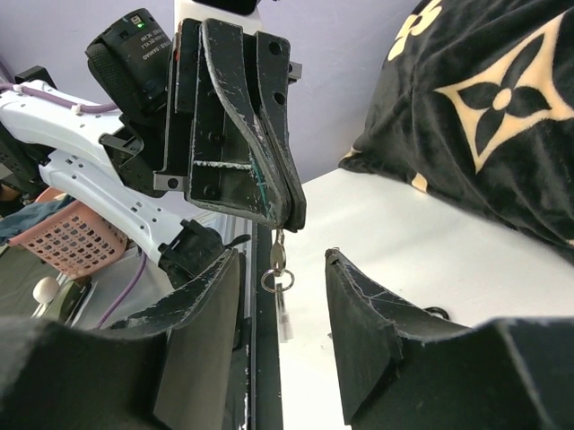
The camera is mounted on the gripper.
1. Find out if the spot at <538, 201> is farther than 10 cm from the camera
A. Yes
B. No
A
